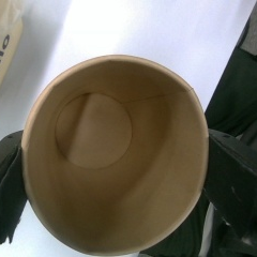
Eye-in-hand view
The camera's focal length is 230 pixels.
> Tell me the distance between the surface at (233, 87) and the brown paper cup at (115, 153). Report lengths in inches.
~12.8 in
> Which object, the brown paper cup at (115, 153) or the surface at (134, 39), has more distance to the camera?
the surface at (134, 39)
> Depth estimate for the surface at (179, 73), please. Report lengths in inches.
~12.1 in
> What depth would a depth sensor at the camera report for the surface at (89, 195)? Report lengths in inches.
~4.4 in
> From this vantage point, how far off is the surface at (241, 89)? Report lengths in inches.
~16.6 in
